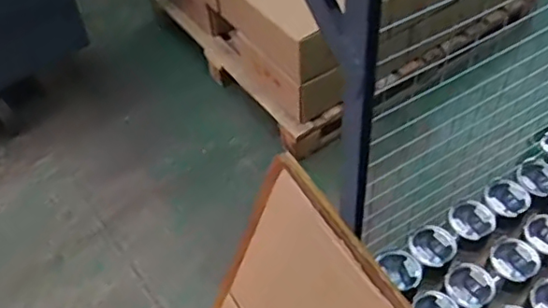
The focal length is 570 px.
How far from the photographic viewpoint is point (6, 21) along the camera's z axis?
2028mm

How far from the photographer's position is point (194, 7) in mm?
2123

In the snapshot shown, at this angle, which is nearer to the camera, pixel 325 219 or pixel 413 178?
pixel 325 219

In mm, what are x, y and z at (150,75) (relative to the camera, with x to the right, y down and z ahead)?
(-467, -298, 2195)

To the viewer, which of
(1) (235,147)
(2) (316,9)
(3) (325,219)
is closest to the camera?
(2) (316,9)

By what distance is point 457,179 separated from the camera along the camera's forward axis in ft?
4.06

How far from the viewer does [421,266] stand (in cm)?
120.4

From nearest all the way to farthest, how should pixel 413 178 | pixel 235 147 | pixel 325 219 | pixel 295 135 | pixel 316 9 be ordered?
pixel 316 9, pixel 325 219, pixel 413 178, pixel 295 135, pixel 235 147

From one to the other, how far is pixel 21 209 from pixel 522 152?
149.3 centimetres

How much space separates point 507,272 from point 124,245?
1.11 metres

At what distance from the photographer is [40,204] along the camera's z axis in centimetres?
185.0

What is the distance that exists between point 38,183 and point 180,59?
0.69 m

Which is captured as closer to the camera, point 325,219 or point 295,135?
point 325,219

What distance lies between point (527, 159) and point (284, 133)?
79.6 cm

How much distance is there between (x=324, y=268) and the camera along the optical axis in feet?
3.60

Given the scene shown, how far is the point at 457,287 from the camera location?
3.911 feet

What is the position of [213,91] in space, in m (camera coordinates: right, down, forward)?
(-0.226, -0.237, 2.172)

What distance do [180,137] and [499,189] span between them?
1.22 m

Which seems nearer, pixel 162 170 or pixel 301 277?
pixel 301 277

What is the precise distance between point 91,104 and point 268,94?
67.7 centimetres

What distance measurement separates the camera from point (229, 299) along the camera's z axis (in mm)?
1401

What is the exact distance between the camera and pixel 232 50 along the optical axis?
2064mm

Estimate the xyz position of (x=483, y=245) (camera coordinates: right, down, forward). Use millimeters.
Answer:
(462, 201, 1245)
